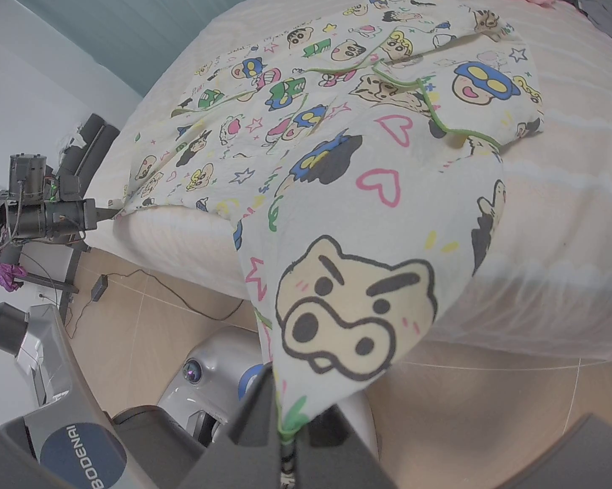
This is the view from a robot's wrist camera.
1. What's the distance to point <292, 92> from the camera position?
Around 8.8 in
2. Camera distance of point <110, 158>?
Around 21.0 in
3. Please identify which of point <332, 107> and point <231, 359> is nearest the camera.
Point <332, 107>
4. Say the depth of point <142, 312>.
Around 33.6 in
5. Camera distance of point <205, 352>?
Around 14.4 in
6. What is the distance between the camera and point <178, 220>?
Around 9.5 in
